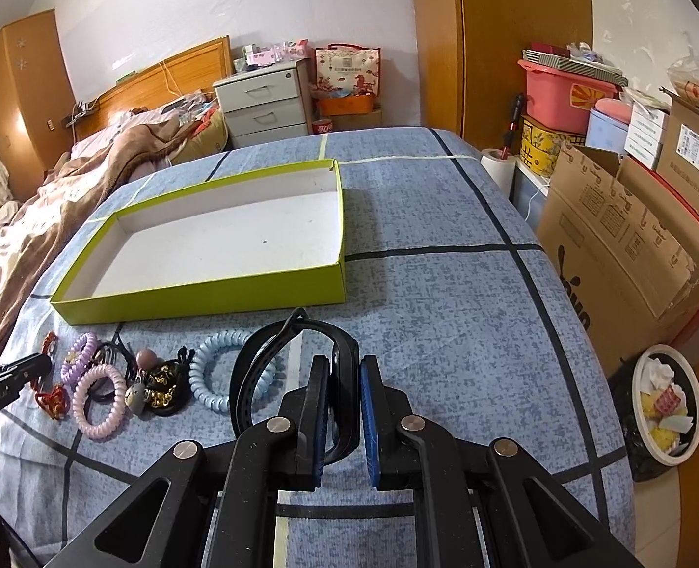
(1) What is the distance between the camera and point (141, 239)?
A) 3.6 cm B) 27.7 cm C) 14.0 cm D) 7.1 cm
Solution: B
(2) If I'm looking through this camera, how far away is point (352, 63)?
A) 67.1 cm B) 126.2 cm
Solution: B
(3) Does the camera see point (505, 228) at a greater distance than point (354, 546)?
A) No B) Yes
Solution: B
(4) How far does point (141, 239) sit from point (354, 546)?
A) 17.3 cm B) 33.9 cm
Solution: B
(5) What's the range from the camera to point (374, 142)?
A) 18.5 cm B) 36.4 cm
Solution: B
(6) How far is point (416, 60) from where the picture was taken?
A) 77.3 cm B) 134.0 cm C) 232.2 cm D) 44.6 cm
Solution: B
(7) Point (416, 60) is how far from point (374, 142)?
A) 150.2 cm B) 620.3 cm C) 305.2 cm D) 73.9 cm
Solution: A
